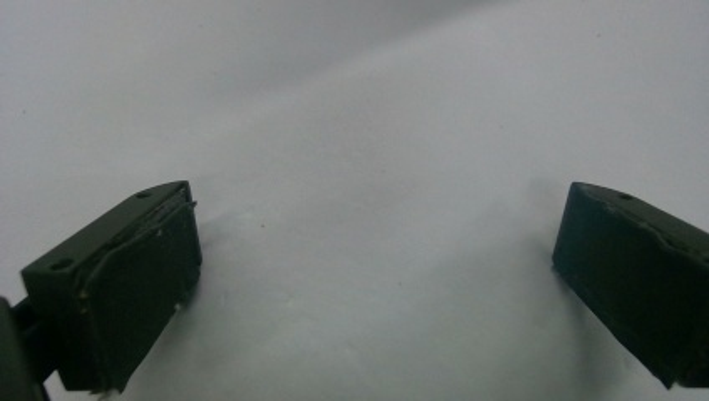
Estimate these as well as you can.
depth check: point <151, 74> beyond point <341, 371>? Answer yes or no.
Yes.
which of point <457, 299> and point <502, 54> does the camera see from farther away
point <502, 54>
Depth reading at point <20, 35>, in centimeters? Digits only.
12.8
Distance of point <20, 146> from camera < 6 cm? Answer yes or no.
No.
Has point <482, 294> got more than 4.4 cm of space between it and the camera? Answer yes or no.
Yes.
Could you tell me how far apart point <151, 74> and point <457, 299> really are, in centimeters? Digits only.
12.1
If you measured straight from point <502, 54> to point <20, 146> with a ruler, what would you get, in centimeters? Digits only.
15.9
How far does point <482, 294> sit from point <341, 371>, in centimeters? Digits only.
4.1
